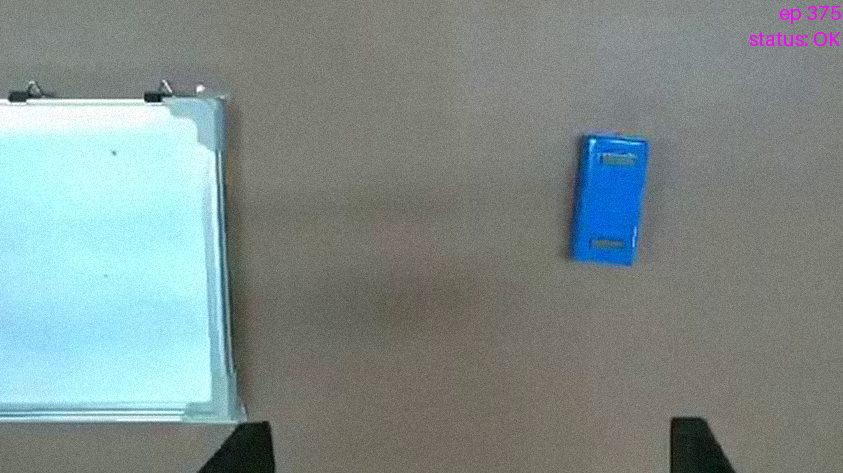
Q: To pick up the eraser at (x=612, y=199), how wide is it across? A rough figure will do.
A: about 6 cm
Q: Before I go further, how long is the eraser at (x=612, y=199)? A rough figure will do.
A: about 11 cm
